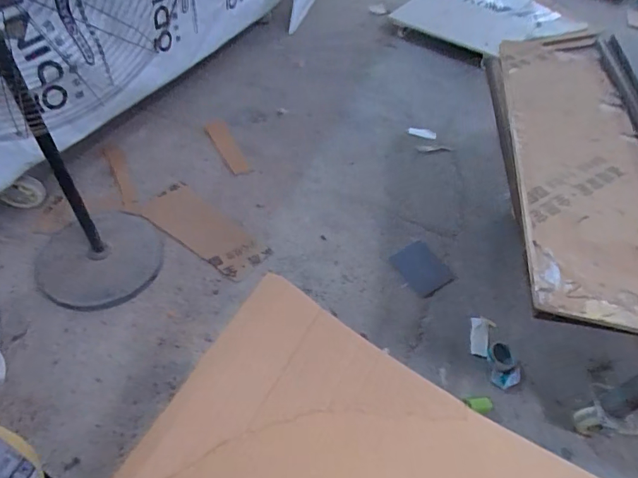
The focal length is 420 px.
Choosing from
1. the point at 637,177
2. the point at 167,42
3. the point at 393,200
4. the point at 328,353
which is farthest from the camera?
the point at 393,200

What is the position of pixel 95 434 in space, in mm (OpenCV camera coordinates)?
(-582, 507, 1120)

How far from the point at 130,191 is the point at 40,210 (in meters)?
0.290

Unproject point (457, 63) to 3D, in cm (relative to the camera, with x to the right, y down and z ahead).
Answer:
(71.9, -91.2, 216.6)

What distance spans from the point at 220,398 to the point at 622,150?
1098 millimetres

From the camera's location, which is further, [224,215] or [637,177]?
[224,215]

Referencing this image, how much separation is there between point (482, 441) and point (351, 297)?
969 millimetres

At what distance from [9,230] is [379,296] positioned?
1224 mm

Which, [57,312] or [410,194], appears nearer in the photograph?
[57,312]

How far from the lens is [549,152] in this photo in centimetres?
100.4

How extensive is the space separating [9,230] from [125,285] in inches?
16.62

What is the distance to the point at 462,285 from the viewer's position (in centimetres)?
147.4

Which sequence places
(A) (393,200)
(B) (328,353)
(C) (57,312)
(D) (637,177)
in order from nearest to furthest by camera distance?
(B) (328,353), (D) (637,177), (C) (57,312), (A) (393,200)

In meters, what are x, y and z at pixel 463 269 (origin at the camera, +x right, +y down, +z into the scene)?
(0.518, 0.109, 1.521)

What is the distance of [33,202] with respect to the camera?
1.404 m

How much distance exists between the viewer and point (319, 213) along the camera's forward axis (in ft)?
5.320

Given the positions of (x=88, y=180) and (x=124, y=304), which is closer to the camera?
(x=124, y=304)

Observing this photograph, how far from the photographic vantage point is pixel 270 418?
1.485 ft

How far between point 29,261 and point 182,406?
1170mm

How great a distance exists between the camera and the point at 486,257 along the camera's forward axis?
155.8 centimetres

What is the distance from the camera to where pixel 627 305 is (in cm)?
76.4

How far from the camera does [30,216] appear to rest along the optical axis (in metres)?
1.414

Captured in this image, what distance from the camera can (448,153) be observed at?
186.3 cm
